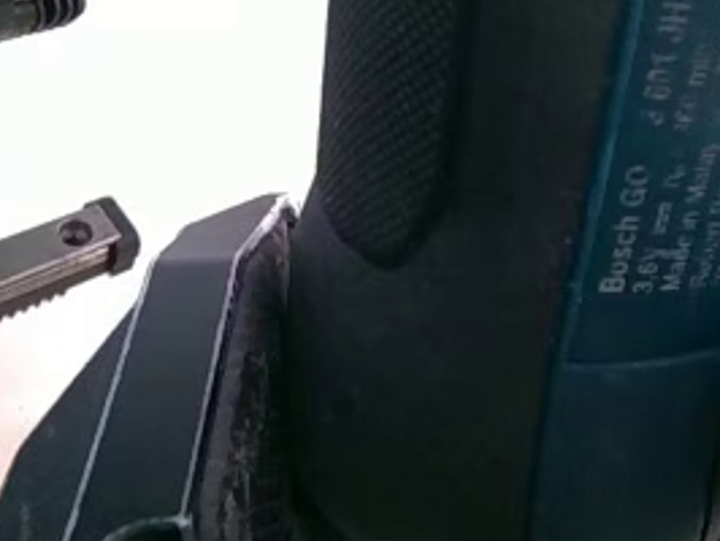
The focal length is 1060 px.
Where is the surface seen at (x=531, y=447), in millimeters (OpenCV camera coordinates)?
(11, 12, 71)

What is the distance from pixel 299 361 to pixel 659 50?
0.121 feet

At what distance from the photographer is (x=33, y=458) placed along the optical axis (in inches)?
2.59

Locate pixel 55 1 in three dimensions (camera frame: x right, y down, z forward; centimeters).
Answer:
(-4.9, -4.3, 16.9)

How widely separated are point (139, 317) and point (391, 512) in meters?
0.023

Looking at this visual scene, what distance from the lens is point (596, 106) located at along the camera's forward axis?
0.059 m

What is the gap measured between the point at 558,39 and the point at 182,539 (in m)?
0.035

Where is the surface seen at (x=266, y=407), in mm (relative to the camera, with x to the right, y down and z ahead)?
(-7, 10, 79)

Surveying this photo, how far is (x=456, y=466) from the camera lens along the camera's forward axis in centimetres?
7.3

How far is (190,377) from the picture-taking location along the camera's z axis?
69mm

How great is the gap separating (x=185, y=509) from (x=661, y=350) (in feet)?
0.102

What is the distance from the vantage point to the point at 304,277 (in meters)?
0.079

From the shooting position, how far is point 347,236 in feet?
0.235

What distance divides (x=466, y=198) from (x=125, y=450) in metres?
0.025

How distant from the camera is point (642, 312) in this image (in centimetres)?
6.6

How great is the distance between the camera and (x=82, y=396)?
0.069 metres

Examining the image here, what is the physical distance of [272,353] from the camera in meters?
0.082

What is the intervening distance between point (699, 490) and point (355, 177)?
0.034 meters
